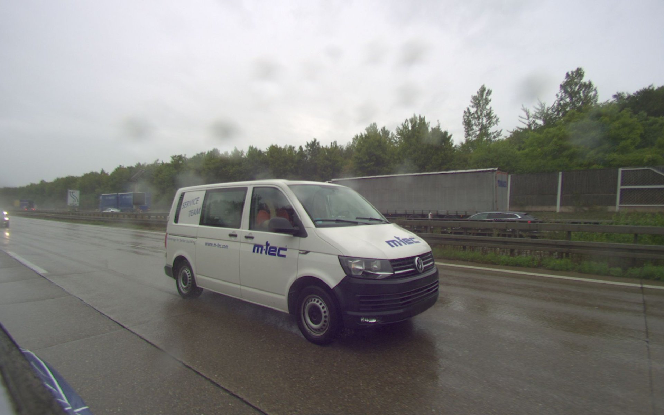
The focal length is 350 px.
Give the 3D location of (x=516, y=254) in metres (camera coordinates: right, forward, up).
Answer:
(5.21, 9.47, -1.28)

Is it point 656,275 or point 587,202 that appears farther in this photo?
point 587,202

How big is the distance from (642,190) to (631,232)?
79.5ft

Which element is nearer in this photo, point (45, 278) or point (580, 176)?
point (45, 278)

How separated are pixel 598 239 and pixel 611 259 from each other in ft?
1.81

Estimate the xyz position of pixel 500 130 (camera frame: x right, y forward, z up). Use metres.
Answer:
(24.60, 49.00, 10.41)

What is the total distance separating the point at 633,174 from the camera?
2665 centimetres

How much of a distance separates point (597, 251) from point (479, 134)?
45791mm

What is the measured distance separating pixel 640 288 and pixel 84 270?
12799 millimetres

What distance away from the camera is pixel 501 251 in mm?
9814

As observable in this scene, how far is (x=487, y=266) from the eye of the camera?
9511mm

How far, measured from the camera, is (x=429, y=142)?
38.2 meters

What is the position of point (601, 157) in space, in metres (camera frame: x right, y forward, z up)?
(23.17, 29.08, 4.04)

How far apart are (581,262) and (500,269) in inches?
69.1

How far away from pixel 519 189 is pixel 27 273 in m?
22.5

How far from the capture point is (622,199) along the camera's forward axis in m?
27.1

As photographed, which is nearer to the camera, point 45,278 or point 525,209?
point 45,278

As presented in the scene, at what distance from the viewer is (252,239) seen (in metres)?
4.53

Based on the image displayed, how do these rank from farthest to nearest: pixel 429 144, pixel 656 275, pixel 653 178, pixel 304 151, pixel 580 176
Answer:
pixel 304 151 → pixel 429 144 → pixel 580 176 → pixel 653 178 → pixel 656 275

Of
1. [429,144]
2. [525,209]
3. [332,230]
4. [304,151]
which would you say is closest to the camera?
[332,230]

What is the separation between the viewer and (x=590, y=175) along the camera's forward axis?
28.4m

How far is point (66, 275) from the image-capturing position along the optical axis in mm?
7920

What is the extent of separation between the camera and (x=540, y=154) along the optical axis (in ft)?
118
